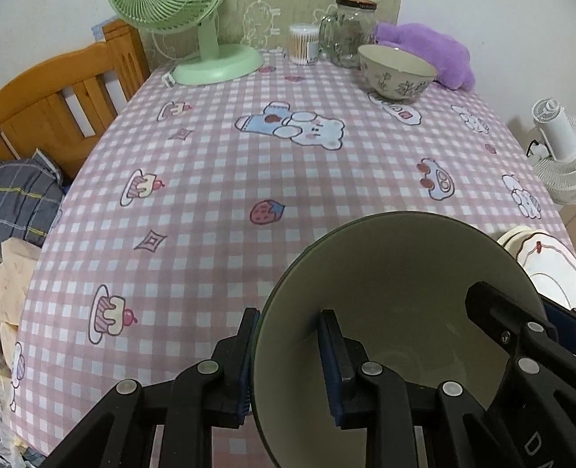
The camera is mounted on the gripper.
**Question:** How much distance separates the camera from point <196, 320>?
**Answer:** 191 mm

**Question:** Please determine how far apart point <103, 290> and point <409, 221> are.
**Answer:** 243 mm

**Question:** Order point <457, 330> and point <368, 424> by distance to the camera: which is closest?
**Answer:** point <368, 424>

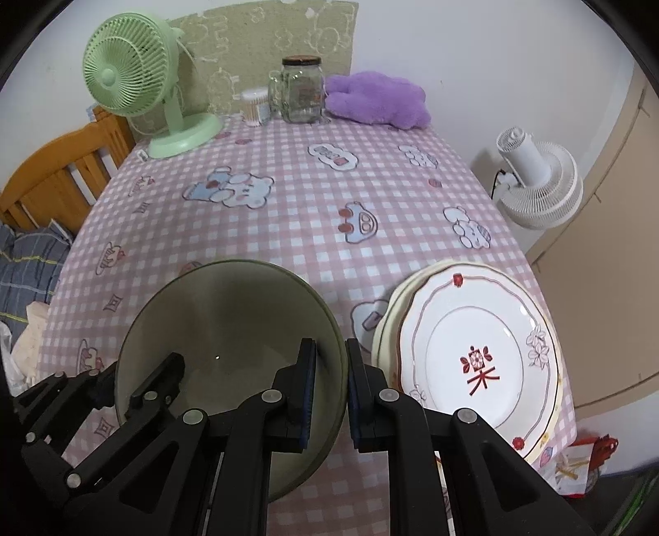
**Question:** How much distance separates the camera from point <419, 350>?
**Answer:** 168 mm

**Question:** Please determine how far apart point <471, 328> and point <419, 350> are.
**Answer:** 70 mm

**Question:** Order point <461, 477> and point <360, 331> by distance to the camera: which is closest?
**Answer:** point <461, 477>

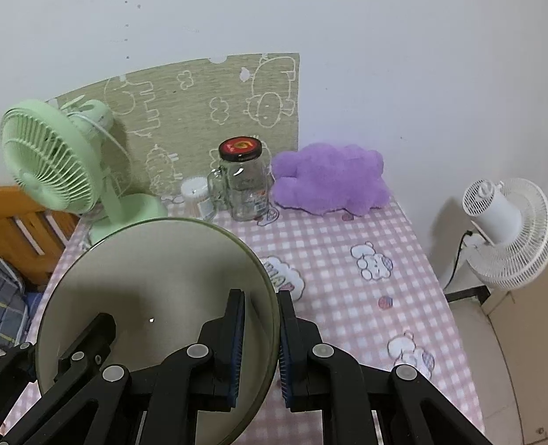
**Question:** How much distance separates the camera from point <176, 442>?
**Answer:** 42 mm

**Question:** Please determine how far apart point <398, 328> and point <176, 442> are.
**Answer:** 366 mm

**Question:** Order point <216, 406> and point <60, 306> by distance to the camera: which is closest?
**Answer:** point <216, 406>

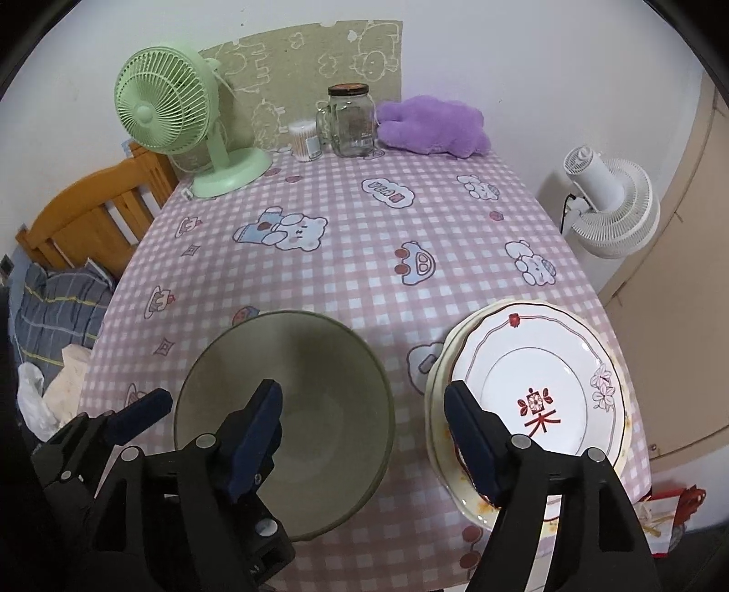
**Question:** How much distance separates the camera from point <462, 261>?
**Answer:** 313 mm

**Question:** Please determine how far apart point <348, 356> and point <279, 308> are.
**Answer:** 162 mm

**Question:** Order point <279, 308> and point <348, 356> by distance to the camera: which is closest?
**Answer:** point <348, 356>

